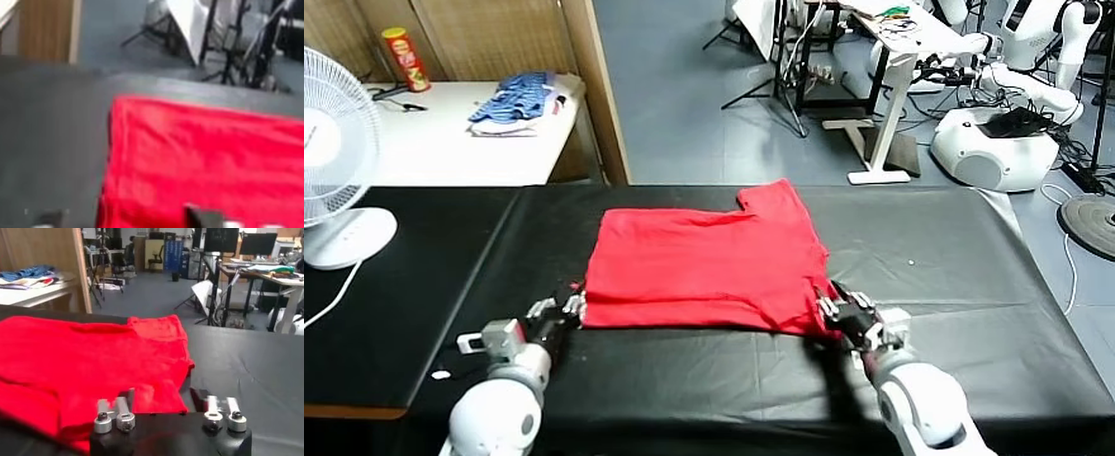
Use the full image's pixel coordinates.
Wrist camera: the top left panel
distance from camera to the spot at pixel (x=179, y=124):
449 mm
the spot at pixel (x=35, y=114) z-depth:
431 mm
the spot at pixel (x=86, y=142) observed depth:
399 mm
